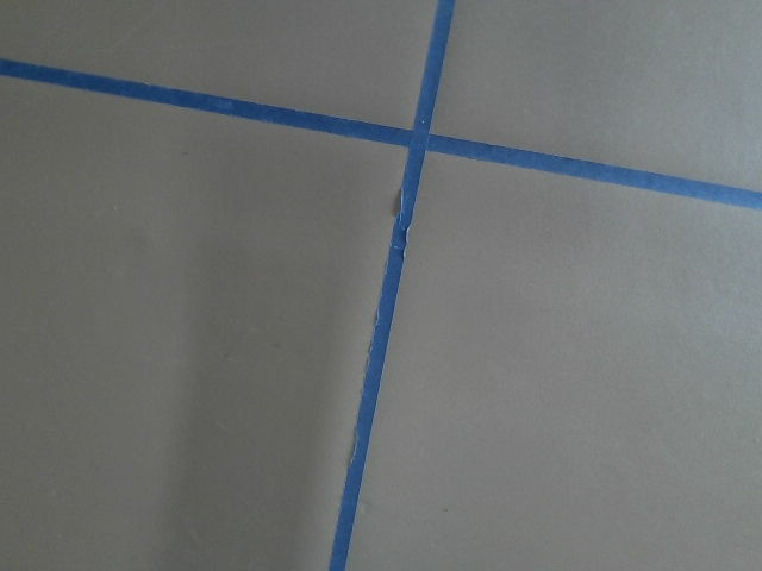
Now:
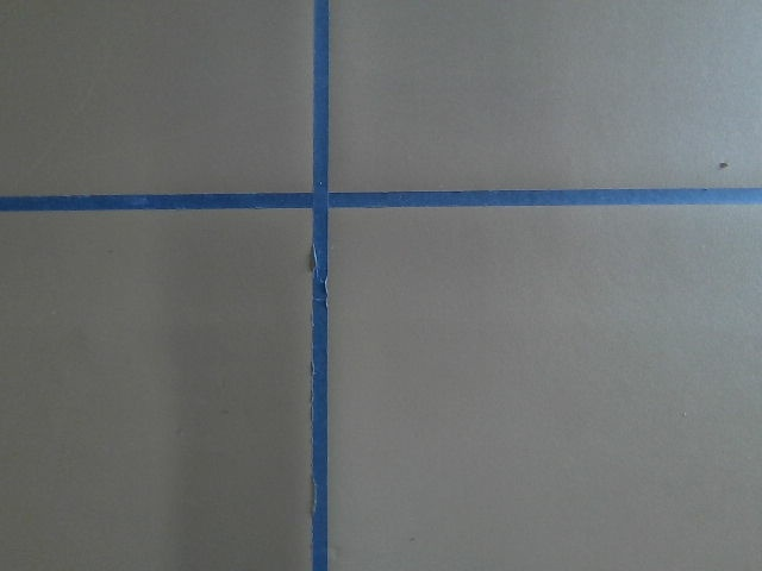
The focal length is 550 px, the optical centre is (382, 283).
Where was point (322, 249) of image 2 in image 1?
[410, 193]
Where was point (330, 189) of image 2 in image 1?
[432, 130]
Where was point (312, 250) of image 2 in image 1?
[400, 193]
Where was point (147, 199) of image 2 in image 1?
[232, 104]
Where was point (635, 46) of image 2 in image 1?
out of view
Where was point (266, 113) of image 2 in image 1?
[377, 32]
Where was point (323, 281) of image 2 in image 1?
[405, 228]
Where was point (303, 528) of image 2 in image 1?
[336, 477]
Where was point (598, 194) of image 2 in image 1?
[721, 190]
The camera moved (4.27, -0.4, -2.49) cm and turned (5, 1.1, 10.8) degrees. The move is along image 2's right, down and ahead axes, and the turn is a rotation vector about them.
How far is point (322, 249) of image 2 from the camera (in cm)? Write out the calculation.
Same point in image 1: (410, 193)
Lens distortion: small
Without the rotation = (410, 193) rotated by (-5, -1.1, -10.8) degrees = (387, 239)
Parallax in x = 387 - 322 = 65 px
Pixels from centre = 387 - 382 = 5 px
Depth = (focal length · move right - pixels from centre · move ahead) / parallax = (550 · 4.27 - 5 · (-2.49)) / 65 = (2348.5 - (-12.45)) / 65 = 2360.95 / 65 = 36.3 cm
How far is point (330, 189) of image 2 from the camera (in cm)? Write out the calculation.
Same point in image 1: (432, 130)
Lens distortion: small
Without the rotation = (432, 130) rotated by (-5, -1.1, -10.8) degrees = (396, 175)
Parallax in x = 396 - 330 = 66 px
Pixels from centre = 396 - 382 = 14 px
Depth = (focal length · move right - pixels from centre · move ahead) / parallax = (550 · 4.27 - 14 · (-2.49)) / 66 = (2348.5 - (-34.86)) / 66 = 2383.36 / 66 = 36.1 cm
